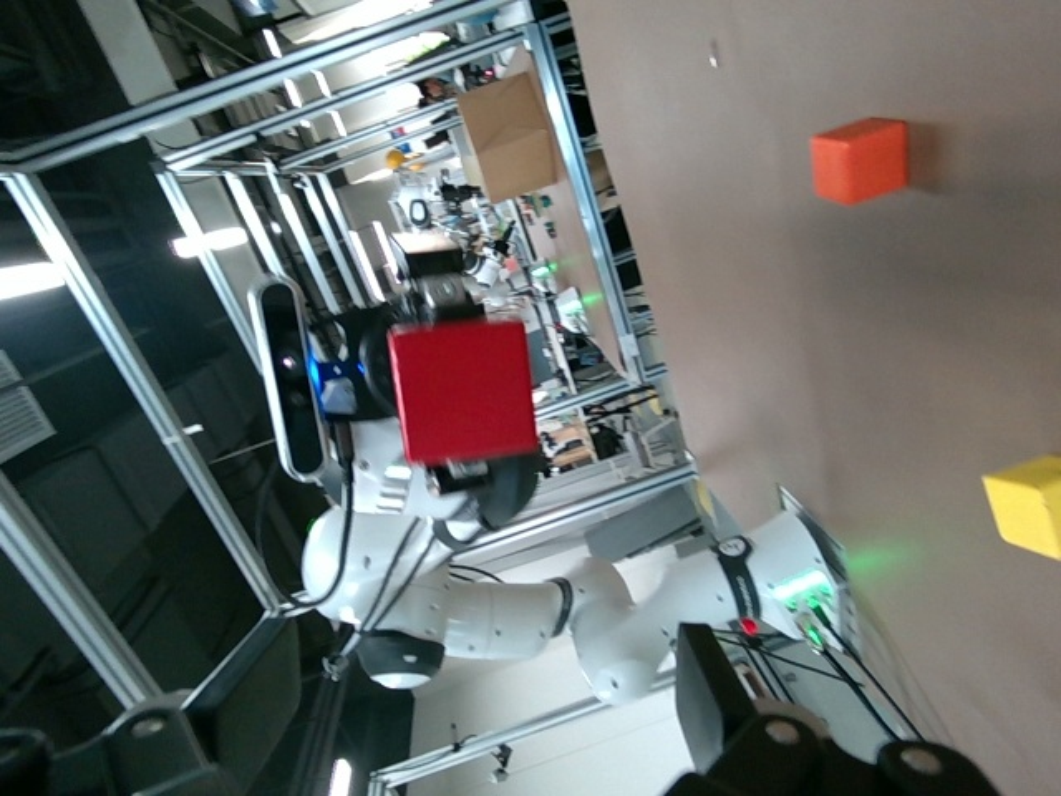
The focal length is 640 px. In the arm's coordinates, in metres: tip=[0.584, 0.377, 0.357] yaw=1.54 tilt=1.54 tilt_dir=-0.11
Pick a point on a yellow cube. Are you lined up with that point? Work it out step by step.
Yellow cube: at (1025, 490)
Going straight down, the gripper lands: right of the picture
Offset right in the picture ≈ 0.121 m (measured parallel to the ground, though from here the point appears left of the landing spot)
Offset up in the picture ≈ -0.247 m
Picture right, in the arm's axes = (cos(yaw), sin(yaw)) = (cos(1.54), sin(1.54)) = (0.031, 1.000)
Picture up, in the arm's axes = (-sin(yaw), cos(yaw)) = (-1.000, 0.031)
Move = offset right · picture right + offset up · picture up = 0.121 · (0.031, 1.000) + (-0.247) · (-1.000, 0.031) = (0.251, 0.113) m
New position = tip + move = (0.584, 0.377) + (0.251, 0.113) = (0.835, 0.490) m
Distance to move = √(0.251² + 0.113²) = 0.275 m
Lined up (within 0.02 m)? 0.275 ≥ 0.02, so no
